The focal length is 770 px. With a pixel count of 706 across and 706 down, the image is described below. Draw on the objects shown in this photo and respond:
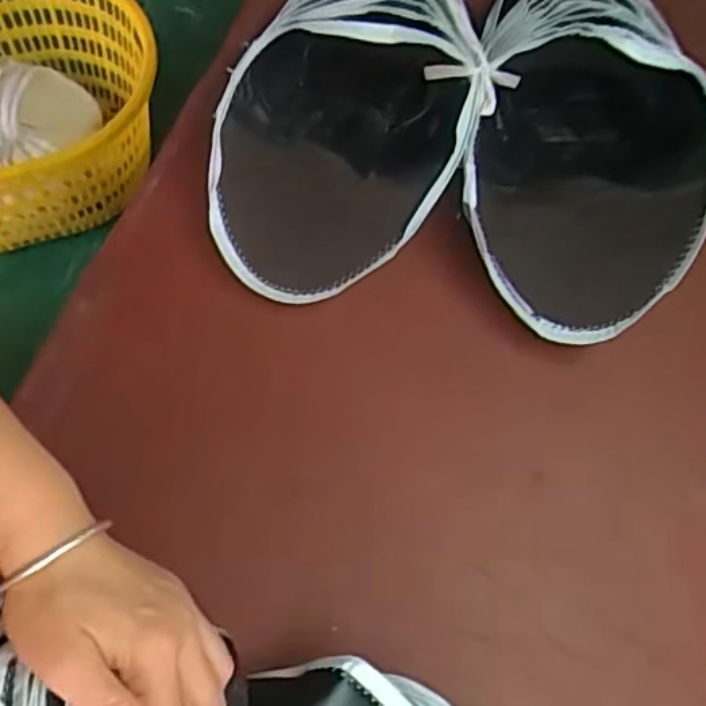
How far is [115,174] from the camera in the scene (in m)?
1.304

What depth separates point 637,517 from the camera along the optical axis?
0.606 metres

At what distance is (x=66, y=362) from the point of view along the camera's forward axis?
602 mm

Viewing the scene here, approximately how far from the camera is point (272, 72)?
0.642 meters

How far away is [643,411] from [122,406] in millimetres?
413

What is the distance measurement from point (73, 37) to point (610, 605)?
1.329m

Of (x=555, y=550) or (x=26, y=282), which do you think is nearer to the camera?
(x=555, y=550)

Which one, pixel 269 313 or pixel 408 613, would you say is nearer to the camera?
pixel 408 613

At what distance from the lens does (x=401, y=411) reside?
612mm

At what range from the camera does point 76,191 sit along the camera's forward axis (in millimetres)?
1277

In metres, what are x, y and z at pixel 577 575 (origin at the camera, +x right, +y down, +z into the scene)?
(0.168, 0.167, 0.586)

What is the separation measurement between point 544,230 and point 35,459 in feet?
1.432

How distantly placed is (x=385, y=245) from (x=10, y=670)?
416 mm

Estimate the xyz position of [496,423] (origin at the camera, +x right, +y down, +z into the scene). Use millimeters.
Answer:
(112, 55, 609)

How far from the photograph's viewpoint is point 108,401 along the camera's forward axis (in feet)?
1.968

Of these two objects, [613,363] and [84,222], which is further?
[84,222]

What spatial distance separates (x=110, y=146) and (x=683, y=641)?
1082 millimetres

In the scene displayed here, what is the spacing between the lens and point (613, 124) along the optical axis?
0.659 metres

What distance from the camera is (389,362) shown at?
0.623 m

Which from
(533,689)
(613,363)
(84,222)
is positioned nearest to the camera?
(533,689)

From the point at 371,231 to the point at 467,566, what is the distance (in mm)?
275

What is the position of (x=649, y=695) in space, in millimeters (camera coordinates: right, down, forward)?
(221, 256, 585)

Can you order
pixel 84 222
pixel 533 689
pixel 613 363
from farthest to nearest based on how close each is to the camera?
pixel 84 222, pixel 613 363, pixel 533 689
